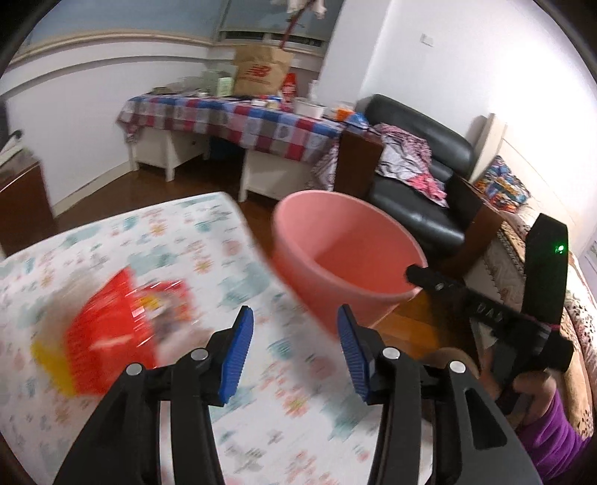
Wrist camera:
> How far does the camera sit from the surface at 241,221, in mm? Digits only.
306
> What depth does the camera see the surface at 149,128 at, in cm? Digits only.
101.8
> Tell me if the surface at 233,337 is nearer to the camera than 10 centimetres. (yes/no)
yes
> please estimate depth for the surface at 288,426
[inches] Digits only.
5.7
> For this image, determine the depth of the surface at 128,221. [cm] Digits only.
24.2
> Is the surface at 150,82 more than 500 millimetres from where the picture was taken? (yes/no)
yes
